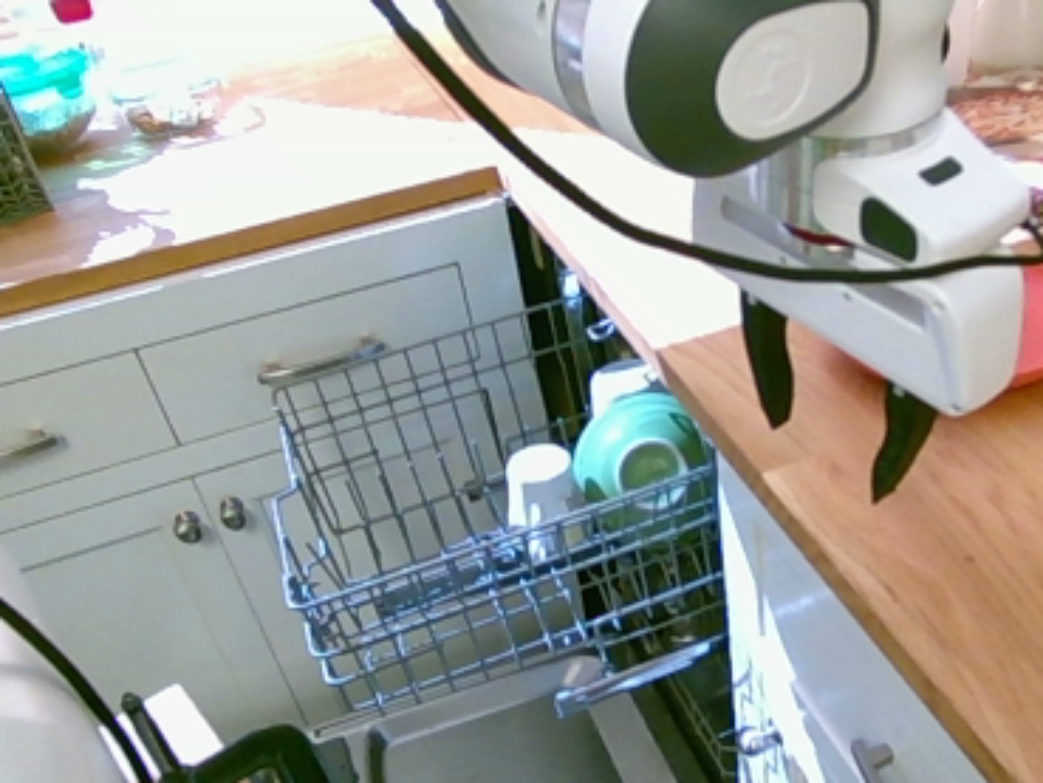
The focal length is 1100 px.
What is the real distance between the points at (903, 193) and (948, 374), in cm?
8.9
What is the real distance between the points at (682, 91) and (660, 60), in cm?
1.3
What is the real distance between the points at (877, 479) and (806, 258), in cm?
13.2
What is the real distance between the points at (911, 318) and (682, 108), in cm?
17.2
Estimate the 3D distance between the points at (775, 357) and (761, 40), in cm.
26.5
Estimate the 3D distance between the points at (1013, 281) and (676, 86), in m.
0.191
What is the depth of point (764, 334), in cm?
62.7
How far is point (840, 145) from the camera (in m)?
0.469
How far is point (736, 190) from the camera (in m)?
0.571
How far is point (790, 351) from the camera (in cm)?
63.7
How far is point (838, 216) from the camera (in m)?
0.487
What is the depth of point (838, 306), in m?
0.550
